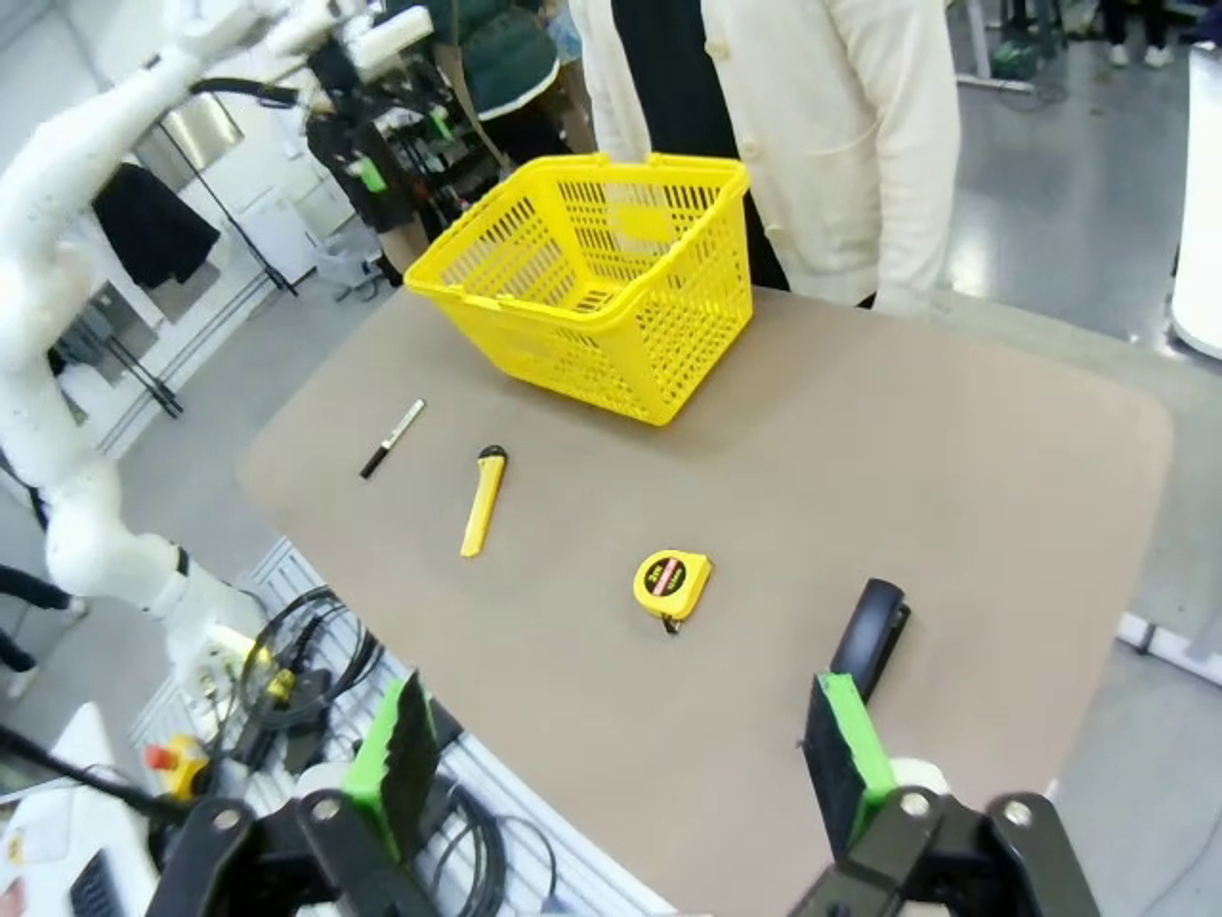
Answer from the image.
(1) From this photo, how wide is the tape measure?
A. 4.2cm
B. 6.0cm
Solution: B
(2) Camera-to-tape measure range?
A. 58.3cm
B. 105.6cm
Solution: A
